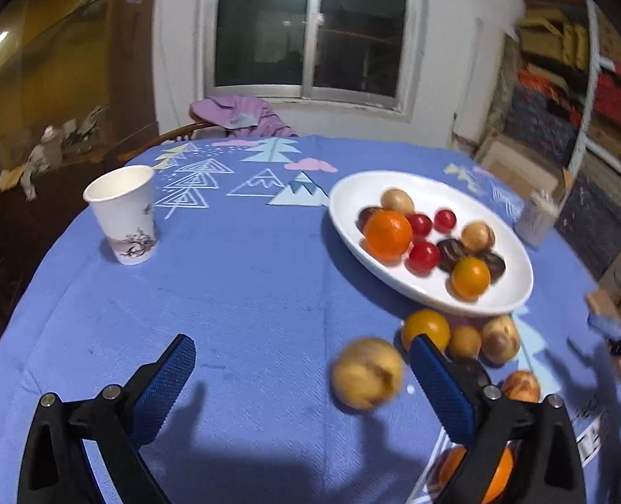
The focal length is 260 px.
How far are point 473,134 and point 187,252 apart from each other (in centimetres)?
172.0

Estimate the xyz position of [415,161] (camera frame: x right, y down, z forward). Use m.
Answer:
(0.229, -0.198, 0.518)

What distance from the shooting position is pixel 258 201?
1.089ft

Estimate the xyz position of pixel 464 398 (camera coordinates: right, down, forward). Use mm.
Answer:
(48, 44, 62)

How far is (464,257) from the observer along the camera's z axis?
235mm

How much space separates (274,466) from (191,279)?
16.9 cm

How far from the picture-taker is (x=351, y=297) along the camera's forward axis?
22.0 cm

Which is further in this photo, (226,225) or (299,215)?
(299,215)

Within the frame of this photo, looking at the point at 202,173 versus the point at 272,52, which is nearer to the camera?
the point at 202,173

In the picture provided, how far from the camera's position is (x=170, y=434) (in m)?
0.12

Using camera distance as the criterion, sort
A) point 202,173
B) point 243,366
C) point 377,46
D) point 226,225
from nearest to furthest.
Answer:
point 243,366
point 226,225
point 202,173
point 377,46

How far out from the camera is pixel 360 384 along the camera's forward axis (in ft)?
0.43

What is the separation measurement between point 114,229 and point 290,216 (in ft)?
0.64

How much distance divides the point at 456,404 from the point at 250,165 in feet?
1.41

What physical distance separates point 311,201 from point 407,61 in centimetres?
140.9

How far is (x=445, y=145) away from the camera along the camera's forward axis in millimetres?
1378

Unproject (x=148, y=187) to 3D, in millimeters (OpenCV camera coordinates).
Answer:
(-146, -60, 200)

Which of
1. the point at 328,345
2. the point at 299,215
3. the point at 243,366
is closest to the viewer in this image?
the point at 243,366

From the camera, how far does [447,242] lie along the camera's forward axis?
0.25 metres

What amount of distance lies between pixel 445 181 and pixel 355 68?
115.0 centimetres

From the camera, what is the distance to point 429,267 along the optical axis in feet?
0.74

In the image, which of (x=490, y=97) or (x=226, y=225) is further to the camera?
(x=490, y=97)

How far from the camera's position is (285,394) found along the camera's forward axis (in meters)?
0.15
